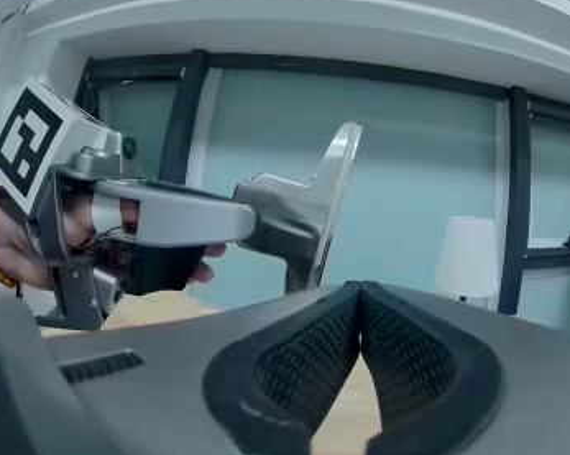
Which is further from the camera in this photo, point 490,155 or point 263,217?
point 490,155

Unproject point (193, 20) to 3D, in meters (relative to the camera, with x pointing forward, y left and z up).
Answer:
(0.849, 0.458, 0.836)

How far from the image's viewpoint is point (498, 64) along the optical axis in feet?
2.12

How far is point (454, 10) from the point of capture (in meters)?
0.59

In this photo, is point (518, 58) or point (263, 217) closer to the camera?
point (263, 217)

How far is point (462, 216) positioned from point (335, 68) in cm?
97.1

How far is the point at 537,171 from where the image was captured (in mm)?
860

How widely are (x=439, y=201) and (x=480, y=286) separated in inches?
27.76

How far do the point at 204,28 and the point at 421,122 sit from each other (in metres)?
1.12

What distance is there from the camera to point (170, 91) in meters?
1.24

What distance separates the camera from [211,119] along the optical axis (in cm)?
122.5

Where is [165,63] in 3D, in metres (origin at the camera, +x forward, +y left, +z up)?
(1.197, 0.728, 0.852)

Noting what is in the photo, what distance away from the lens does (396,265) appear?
1115 millimetres

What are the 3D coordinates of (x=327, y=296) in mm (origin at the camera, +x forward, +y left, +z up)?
(109, -17, -30)

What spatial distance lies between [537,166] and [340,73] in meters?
1.20

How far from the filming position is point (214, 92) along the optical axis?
47.39 inches

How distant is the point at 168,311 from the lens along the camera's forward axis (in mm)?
816

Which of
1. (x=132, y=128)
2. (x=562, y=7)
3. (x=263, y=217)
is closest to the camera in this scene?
(x=263, y=217)

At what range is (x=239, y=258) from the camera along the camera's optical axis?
4.192 ft

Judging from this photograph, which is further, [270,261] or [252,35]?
[270,261]

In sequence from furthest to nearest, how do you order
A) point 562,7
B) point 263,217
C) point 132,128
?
point 132,128 > point 562,7 > point 263,217

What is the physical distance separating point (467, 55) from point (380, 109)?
48.1 cm

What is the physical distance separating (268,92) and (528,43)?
1270 mm
